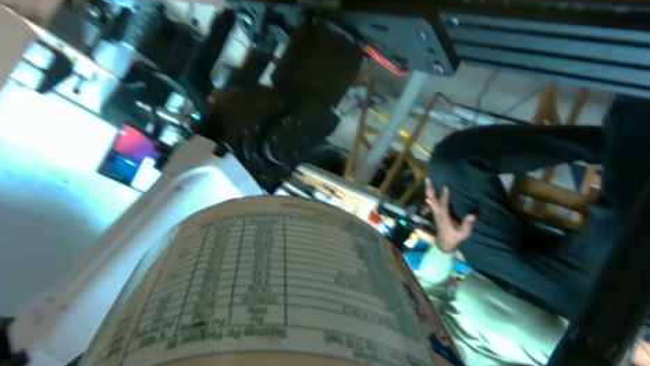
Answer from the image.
The distance from the camera to pixel (444, 180) is 1.23 meters.
The distance from the camera to pixel (102, 91) is 4.20 meters.
The distance from the camera to pixel (18, 166) is 3.71 meters.
